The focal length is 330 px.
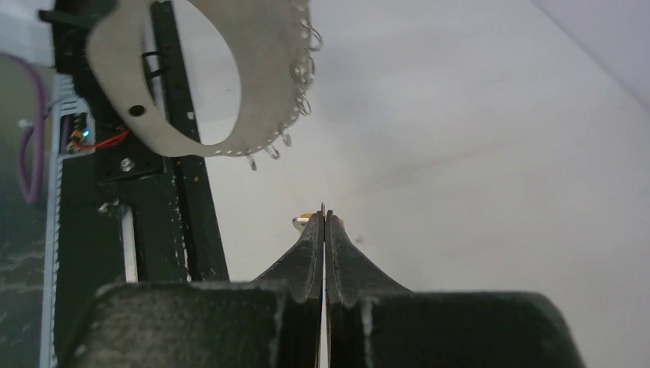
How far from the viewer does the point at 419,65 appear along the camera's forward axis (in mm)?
541

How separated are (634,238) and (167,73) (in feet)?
2.182

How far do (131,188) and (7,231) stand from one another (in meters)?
0.117

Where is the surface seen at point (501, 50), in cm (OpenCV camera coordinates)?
(31.1, -23.8, 58.7)

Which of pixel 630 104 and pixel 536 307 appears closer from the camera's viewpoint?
pixel 536 307

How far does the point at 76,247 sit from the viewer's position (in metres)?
0.328

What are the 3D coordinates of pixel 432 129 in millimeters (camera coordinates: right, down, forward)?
(150, -78, 472)

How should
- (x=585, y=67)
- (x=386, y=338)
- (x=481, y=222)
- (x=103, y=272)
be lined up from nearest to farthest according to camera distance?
(x=386, y=338), (x=103, y=272), (x=481, y=222), (x=585, y=67)

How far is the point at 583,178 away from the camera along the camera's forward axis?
0.457 metres

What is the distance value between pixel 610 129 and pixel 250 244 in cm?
57.1

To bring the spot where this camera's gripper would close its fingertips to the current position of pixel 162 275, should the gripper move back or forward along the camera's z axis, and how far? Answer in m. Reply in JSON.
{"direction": "forward", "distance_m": 0.178}

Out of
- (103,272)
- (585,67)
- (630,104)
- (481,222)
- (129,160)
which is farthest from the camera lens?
(585,67)

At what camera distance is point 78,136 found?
1.292 feet

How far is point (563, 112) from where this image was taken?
52.3cm

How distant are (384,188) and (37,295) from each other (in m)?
0.369

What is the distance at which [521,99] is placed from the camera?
0.528 metres

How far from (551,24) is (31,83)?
877 mm

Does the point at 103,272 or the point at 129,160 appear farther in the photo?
the point at 129,160

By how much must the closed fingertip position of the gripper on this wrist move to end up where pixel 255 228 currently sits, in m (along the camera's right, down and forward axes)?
(-0.078, 0.032, 0.217)

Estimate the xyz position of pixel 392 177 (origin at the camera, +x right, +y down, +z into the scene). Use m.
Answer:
(0.082, -0.008, 0.421)

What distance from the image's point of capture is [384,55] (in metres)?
0.545

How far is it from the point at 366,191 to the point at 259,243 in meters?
0.141

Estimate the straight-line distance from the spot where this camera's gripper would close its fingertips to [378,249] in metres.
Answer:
0.234

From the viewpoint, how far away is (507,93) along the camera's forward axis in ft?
1.738

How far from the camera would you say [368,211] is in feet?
1.286

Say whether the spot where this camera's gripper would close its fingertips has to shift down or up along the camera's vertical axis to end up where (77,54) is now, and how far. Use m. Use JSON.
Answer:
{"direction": "up", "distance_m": 0.134}
